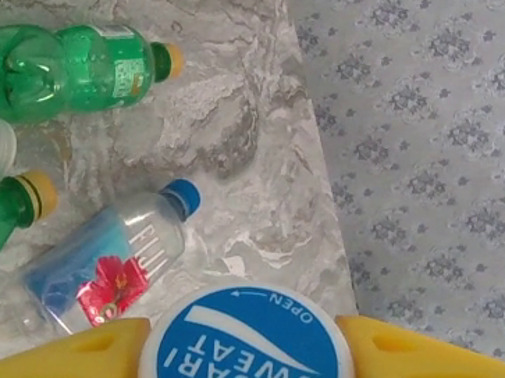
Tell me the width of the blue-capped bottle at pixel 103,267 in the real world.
I'd estimate 6.0cm.

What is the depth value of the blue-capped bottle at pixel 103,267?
I'd say 33.8cm.

